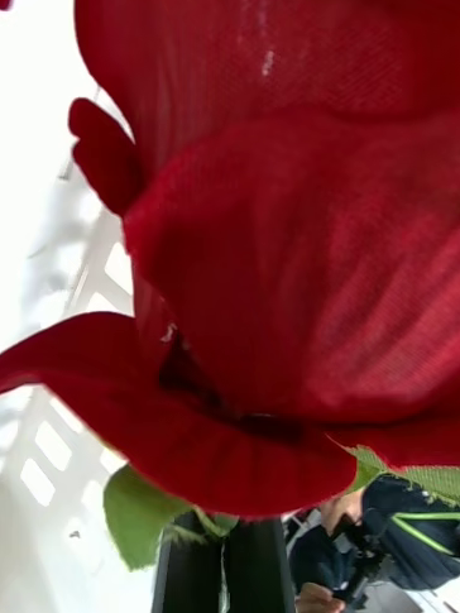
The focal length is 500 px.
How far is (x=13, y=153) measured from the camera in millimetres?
162

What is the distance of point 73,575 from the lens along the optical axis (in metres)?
0.242

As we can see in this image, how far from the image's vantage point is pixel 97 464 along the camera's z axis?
0.760ft

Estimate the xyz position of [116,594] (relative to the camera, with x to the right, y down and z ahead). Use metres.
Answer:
(-0.051, 0.131, 0.232)

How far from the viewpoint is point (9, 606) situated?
0.255 metres

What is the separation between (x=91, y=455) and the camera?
232 millimetres

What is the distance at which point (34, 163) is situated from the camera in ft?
0.555

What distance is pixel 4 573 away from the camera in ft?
0.848

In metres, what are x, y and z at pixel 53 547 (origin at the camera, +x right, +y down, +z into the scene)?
(-0.086, 0.118, 0.247)

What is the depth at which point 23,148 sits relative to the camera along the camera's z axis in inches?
6.45

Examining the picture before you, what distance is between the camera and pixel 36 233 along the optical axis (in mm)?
180

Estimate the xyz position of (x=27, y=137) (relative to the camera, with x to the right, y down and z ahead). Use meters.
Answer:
(-0.069, -0.058, 0.163)
